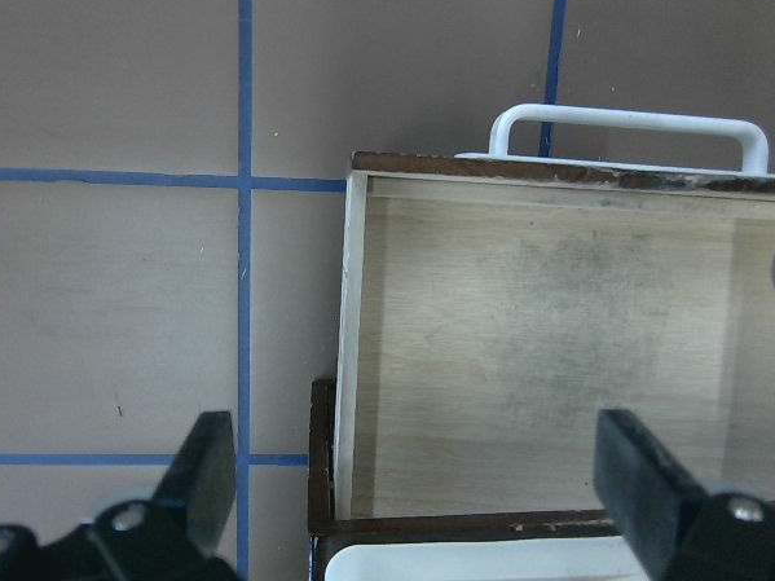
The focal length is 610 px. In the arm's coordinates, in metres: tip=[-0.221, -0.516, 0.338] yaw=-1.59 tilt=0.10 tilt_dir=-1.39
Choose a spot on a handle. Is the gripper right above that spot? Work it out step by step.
Handle: at (747, 133)
Where the gripper would land: (364, 265)
Offset right in the image ≈ 0.222 m
Offset up in the image ≈ 0.077 m
Image right, in the arm's axes = (cos(yaw), sin(yaw)) = (cos(-1.59), sin(-1.59)) = (-0.019, -1.000)
Image up, in the arm's axes = (-sin(yaw), cos(yaw)) = (1.000, -0.019)
Move = offset right * image right + offset up * image up = 0.222 * (-0.019, -1.000) + 0.077 * (1.000, -0.019) = (0.073, -0.223) m
New position = tip + move = (-0.221, -0.516) + (0.073, -0.223) = (-0.148, -0.739) m
Distance to move = sqrt(0.073^2 + (-0.223)^2) = 0.235 m
Lined up (within 0.02 m)? 0.235 >= 0.02, so no
